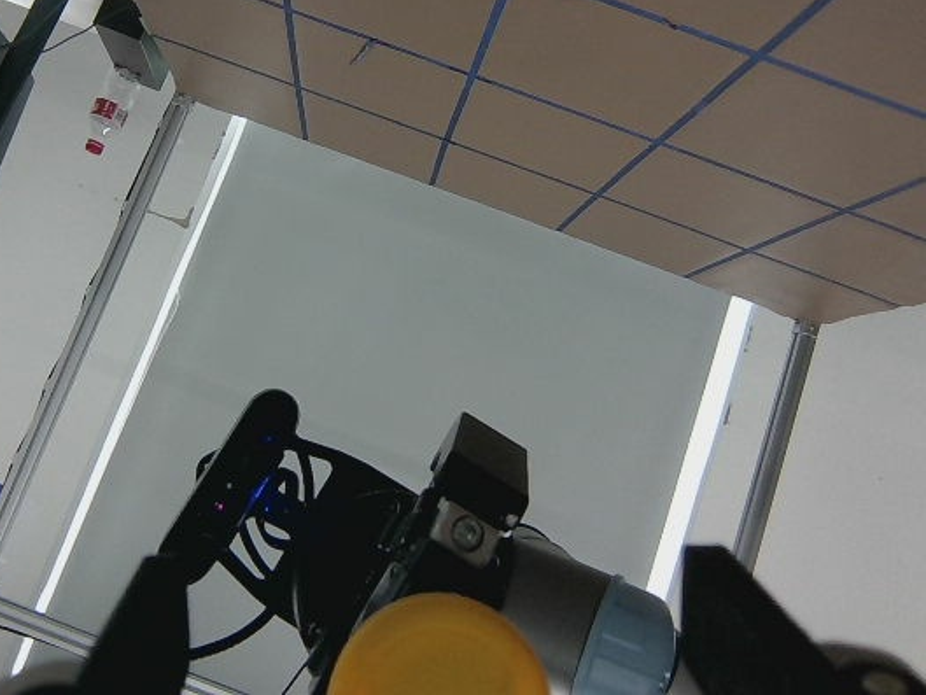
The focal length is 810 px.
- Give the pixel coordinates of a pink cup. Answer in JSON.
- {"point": null}
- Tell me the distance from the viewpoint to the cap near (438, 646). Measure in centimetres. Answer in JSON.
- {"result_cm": 15.1}
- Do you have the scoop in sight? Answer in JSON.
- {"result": false}
